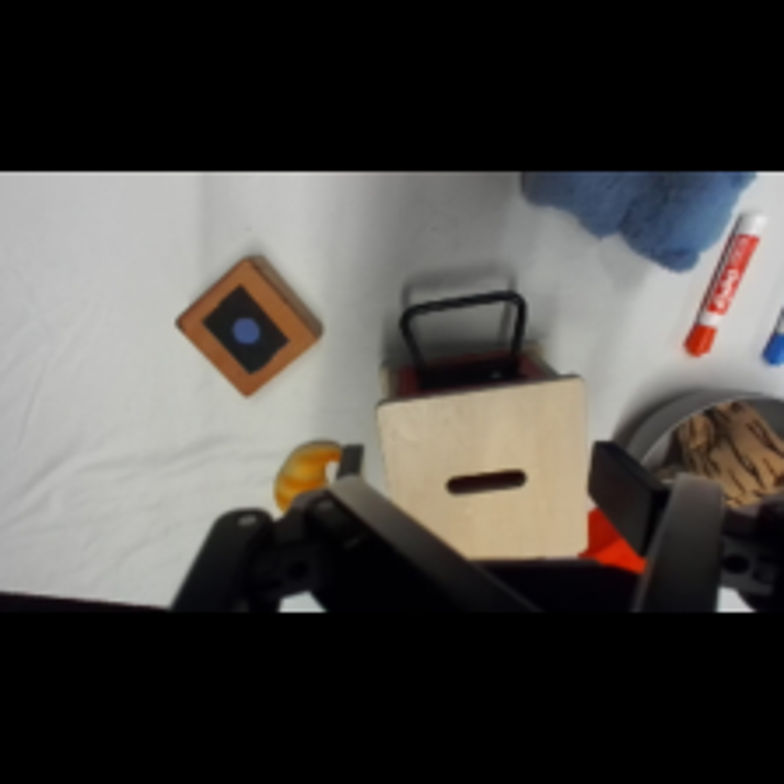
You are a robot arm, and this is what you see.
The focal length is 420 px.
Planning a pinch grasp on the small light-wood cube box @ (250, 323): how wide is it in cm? About 9 cm, judging by the image.
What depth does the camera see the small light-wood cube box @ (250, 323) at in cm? 37 cm, roughly.
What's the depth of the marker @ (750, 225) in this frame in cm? Maybe 36 cm.
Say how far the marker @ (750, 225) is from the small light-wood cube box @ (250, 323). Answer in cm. My estimate is 44 cm.
